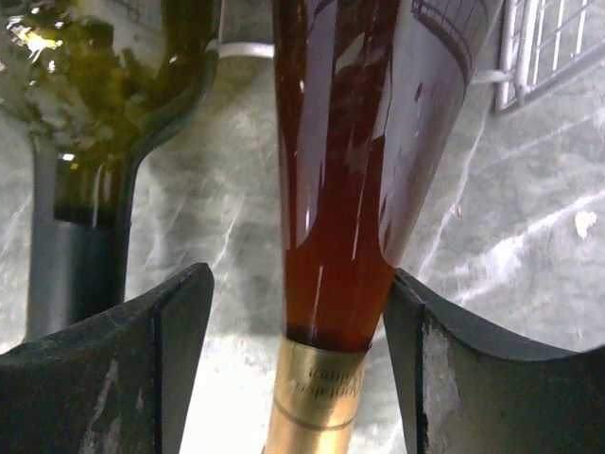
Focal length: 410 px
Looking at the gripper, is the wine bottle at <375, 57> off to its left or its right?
From what I can see, right.
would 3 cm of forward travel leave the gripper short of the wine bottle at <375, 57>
No.
